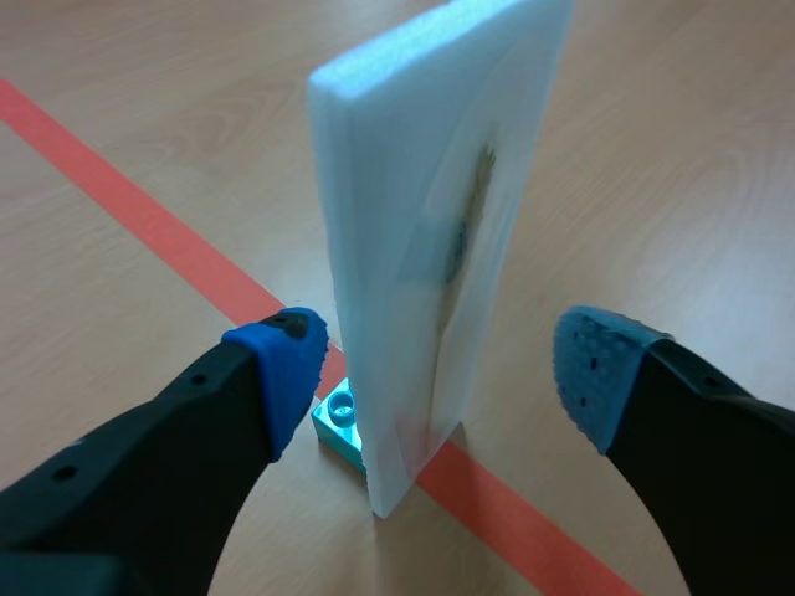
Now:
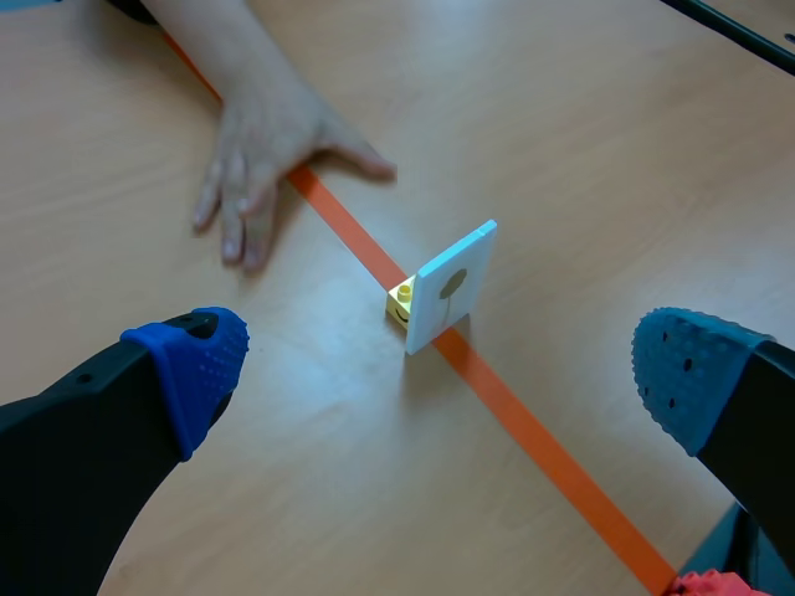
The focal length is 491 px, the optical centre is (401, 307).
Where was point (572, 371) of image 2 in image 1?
hidden
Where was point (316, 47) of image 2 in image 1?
[177, 39]
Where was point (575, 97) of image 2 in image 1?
[566, 39]
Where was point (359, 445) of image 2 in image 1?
out of view
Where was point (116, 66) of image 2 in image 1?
out of view
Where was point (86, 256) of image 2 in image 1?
out of view
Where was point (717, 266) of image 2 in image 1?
out of view
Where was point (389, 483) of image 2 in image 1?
out of view
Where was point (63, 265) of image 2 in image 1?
out of view
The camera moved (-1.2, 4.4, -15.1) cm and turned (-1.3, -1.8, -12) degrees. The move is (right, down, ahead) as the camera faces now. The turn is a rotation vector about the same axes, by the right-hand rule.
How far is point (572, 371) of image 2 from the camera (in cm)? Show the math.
In image 1: hidden, so can't triangulate
Estimated depth ≈ 31.2 cm
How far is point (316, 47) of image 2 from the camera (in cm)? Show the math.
In image 1: (177, 39)
Lens distortion: small
Without the rotation = (177, 39) rotated by (1.3, 1.8, 12) degrees = (254, -12)
Parallax in x = 254 - 316 = -62 px
Pixels from centre = 254 - 401 = -147 px
Depth = (focal length * move right - pixels from centre * move ahead) / parallax = (491 * (-1.2) - (-147) * (-15.1)) / (-62) = (-589.2 - 2219.7) / (-62) = -2808.9 / (-62) = 45.3 cm
